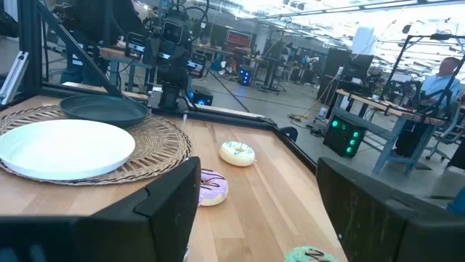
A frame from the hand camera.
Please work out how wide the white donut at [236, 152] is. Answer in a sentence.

The estimated width of the white donut at [236, 152] is 8.2 cm.

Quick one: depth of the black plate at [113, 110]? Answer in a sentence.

The black plate at [113, 110] lies at roughly 63.4 cm from the camera.

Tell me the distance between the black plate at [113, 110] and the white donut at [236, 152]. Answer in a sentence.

The real-world distance between the black plate at [113, 110] and the white donut at [236, 152] is approximately 36.0 cm.

